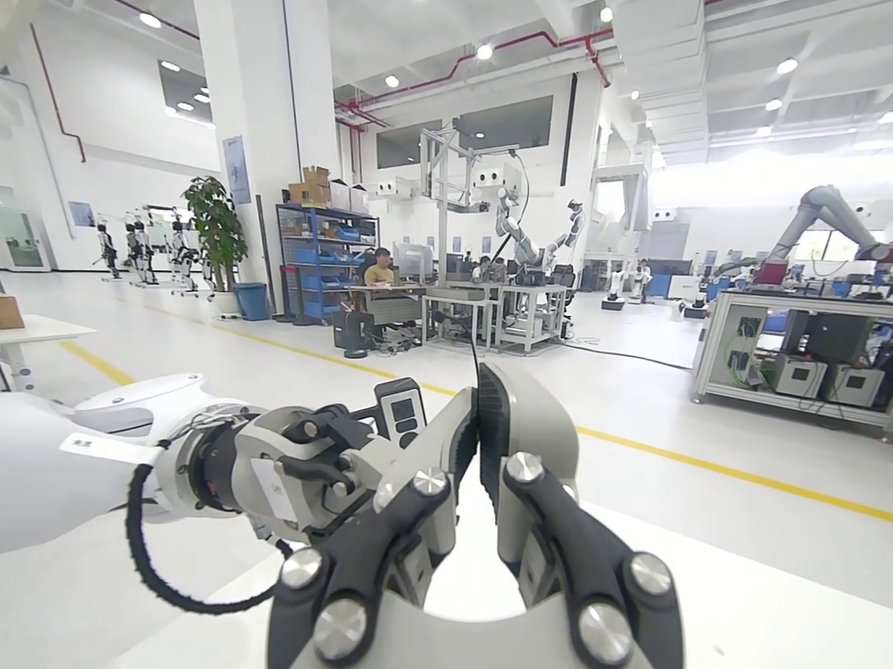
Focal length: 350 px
The potted plant width? Answer in meters. Digits only.
Answer: 0.57
What's the as-the-crow-flies distance from the framed workbench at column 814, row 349 to the potted plant at column 210, row 210? Answer in meters. Digits only.
Answer: 6.55
I'm trying to figure out if the potted plant or the framed workbench is closer to the camera. Which?
Answer: framed workbench
